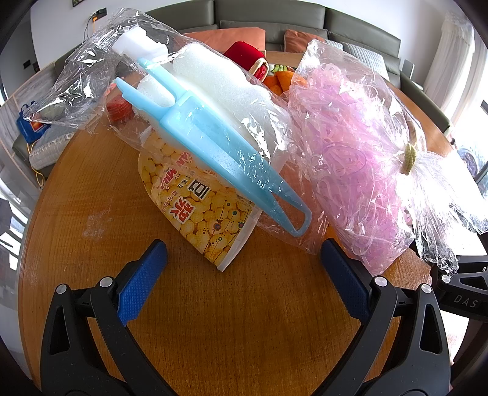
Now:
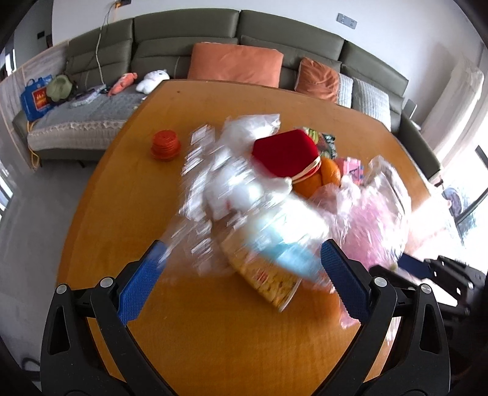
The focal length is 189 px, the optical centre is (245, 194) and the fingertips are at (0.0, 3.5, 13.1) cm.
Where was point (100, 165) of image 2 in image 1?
[68, 144]
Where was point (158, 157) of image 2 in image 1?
[115, 118]
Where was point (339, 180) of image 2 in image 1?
[304, 84]
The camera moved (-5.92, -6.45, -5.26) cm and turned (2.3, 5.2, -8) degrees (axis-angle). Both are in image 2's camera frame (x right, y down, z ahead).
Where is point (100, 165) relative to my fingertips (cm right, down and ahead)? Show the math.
Match in image 1: (68, 144)
Lens distortion: too large to triangulate
Depth by eye ≈ 21.6 cm
Right of the camera ≈ -21.2 cm
Down from the camera ≈ -4.2 cm
Offset = (right, down, depth) − fingertips = (-21.2, -4.2, 21.6) − (0.0, 3.5, 13.1) = (-21.2, -7.7, 8.5) cm
Between the fingers? no
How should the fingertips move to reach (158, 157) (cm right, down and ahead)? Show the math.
Match in image 1: (115, 118)
Lens distortion: too large to triangulate
Depth by eye ≈ 23.1 cm
Right of the camera ≈ -11.6 cm
Down from the camera ≈ -5.0 cm
Offset = (right, down, depth) − fingertips = (-11.6, -5.0, 23.1) − (0.0, 3.5, 13.1) = (-11.6, -8.5, 10.0) cm
Between the fingers? no
